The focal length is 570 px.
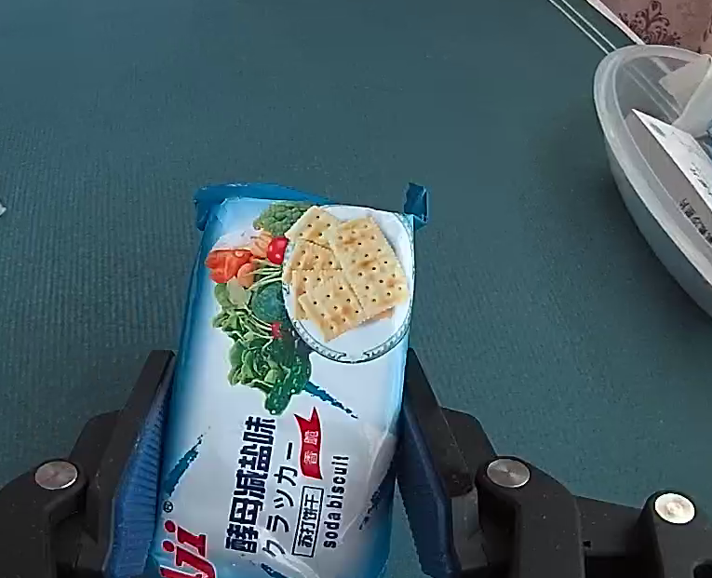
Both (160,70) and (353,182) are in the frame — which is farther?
(160,70)

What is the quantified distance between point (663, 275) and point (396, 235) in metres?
0.170

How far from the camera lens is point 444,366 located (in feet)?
0.601

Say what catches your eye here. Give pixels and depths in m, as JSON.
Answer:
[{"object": "teal-covered worktop", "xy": [191, 46], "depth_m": 0.261}]

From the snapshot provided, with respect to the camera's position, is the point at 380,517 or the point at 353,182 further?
the point at 353,182

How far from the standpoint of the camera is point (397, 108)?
258 mm

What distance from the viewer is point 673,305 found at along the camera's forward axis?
218 mm

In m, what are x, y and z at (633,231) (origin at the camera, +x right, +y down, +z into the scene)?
(0.127, -0.023, 0.240)

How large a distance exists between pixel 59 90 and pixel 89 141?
4.2cm

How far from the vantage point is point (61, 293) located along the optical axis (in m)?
0.169

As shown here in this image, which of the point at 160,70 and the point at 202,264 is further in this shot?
the point at 160,70

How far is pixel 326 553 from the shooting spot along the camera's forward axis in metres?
0.094

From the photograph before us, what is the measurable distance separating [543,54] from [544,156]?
0.105 m

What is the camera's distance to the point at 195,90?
240mm

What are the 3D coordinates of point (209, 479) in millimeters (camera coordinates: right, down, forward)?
(-25, 34, 95)

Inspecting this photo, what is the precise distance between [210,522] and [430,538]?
0.038m

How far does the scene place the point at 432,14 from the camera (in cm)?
32.3

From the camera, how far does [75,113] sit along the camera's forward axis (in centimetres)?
21.8
